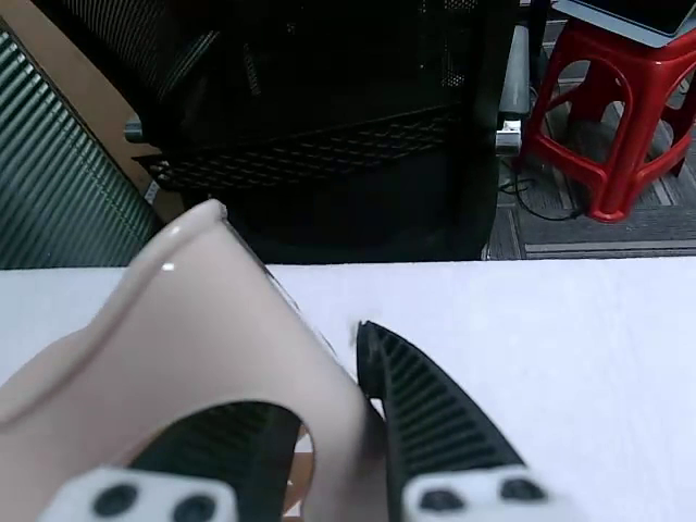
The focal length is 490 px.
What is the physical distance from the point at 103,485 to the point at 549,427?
0.758ft

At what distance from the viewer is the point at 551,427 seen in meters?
0.253

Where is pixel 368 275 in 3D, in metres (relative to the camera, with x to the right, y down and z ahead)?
(0.006, 0.009, 0.326)

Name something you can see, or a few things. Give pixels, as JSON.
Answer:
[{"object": "red stool", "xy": [620, 109]}, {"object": "black mesh chair", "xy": [326, 120]}]

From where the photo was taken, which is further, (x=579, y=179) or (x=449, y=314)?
(x=579, y=179)

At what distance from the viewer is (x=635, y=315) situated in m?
0.287

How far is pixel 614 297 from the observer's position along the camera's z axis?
0.296m

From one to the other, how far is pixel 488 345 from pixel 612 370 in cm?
6.6

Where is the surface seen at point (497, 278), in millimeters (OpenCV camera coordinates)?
(88, 11, 312)

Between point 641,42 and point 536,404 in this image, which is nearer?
point 536,404

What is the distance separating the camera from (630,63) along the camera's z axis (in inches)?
40.18

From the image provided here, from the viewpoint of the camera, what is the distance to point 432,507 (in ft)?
0.250

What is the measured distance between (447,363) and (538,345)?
0.053m

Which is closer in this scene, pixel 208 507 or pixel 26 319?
pixel 208 507

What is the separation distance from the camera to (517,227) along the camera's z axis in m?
1.352

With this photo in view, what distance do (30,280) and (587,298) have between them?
386 mm

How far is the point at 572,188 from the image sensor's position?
4.635ft

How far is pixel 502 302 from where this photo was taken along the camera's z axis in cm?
30.1
